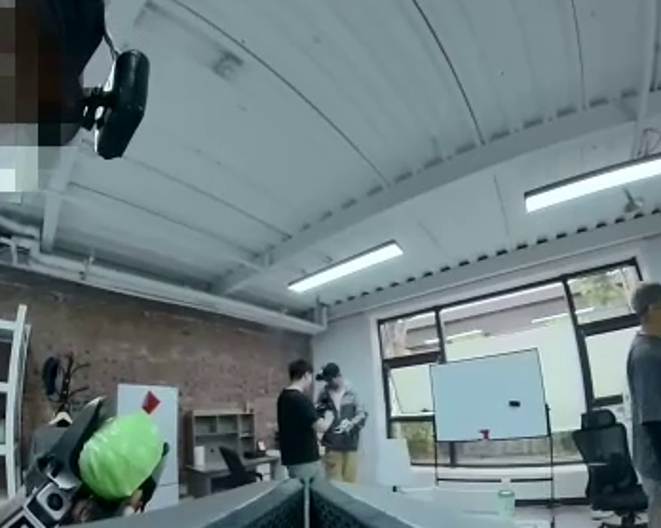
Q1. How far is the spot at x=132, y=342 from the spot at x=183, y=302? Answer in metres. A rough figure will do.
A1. 0.7 meters

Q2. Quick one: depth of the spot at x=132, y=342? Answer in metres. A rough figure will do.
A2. 2.4 meters

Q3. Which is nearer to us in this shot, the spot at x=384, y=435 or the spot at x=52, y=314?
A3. the spot at x=52, y=314

